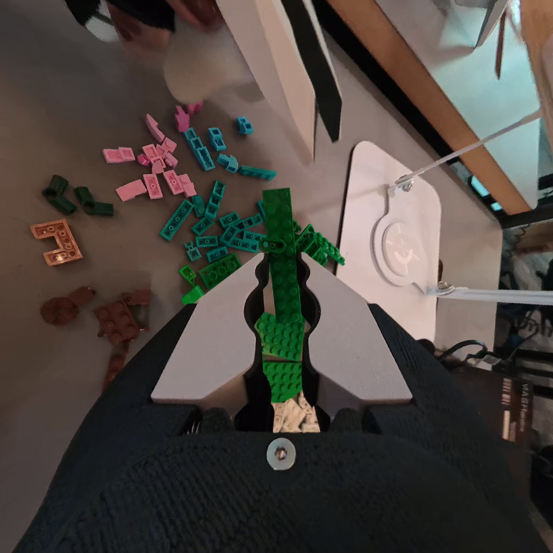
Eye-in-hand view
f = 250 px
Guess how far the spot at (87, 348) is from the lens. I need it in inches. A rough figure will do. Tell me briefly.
From the viewpoint of this photo, the spot at (87, 348) is 6 in away.
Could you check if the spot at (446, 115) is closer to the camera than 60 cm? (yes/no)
yes
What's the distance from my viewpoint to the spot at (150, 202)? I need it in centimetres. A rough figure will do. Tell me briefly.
From the lens, the spot at (150, 202) is about 18 cm away.
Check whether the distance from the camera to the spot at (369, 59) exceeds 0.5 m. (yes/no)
no
